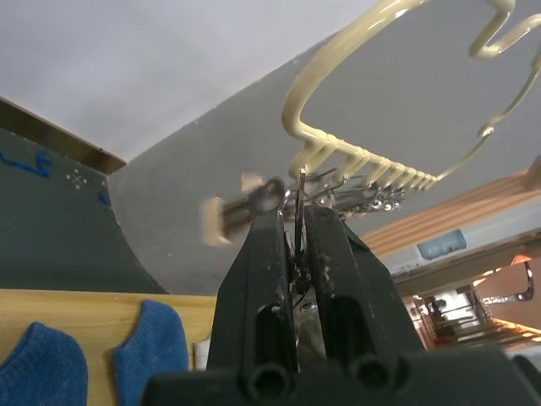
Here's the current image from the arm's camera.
[request] What's the depth of the surface at 79,394 in this frame? I need it in centimetres.
[reply] Approximately 24 centimeters.
[request] What's the depth of the surface at 184,337 in this frame? I need it in centimetres.
[reply] Approximately 36 centimeters.
[request] What's the depth of the surface at 325,210 in this frame? I need it in centimetres.
[reply] Approximately 9 centimeters.
